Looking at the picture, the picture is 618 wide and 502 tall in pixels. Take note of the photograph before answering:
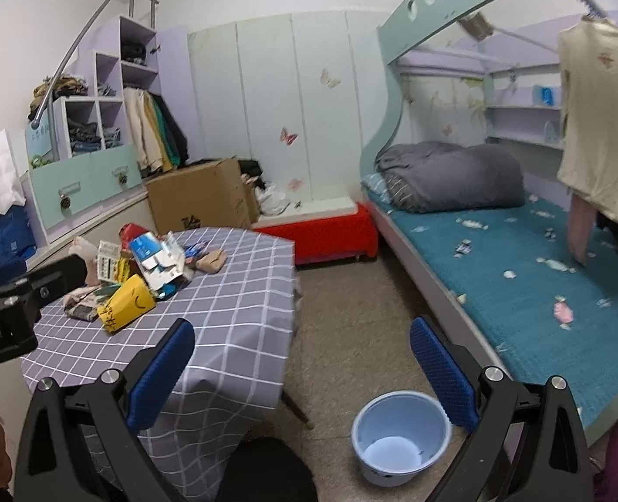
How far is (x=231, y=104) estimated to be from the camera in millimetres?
1628

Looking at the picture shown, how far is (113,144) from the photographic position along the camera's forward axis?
3.463 ft

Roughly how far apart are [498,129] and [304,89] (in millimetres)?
1558

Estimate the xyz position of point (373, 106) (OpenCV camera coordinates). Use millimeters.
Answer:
(464, -1012, 1662)

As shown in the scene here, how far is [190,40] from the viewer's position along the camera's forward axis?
1371 millimetres

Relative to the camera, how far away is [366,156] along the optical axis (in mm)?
1799

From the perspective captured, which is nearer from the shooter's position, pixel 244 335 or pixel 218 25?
pixel 244 335

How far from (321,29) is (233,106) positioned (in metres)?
0.855

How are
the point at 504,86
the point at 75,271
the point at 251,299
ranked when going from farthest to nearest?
1. the point at 504,86
2. the point at 251,299
3. the point at 75,271

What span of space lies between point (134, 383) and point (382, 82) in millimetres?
2040

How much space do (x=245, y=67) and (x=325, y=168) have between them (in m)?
0.945

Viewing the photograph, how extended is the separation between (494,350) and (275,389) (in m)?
0.540

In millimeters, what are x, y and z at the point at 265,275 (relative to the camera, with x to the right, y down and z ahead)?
(-65, 37, 401)

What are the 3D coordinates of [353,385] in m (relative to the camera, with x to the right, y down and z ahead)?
(0.176, 0.524, 0.944)

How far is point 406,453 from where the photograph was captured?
629 mm

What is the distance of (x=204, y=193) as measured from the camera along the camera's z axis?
119.5 cm

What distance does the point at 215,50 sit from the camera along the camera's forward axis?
1436 mm

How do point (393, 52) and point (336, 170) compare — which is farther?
point (336, 170)

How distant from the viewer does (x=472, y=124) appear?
168.1cm

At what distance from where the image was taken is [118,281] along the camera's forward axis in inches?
15.97

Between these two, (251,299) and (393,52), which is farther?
(393,52)

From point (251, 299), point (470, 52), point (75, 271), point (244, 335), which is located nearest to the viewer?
point (75, 271)

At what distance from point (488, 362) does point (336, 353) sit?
71.2 cm
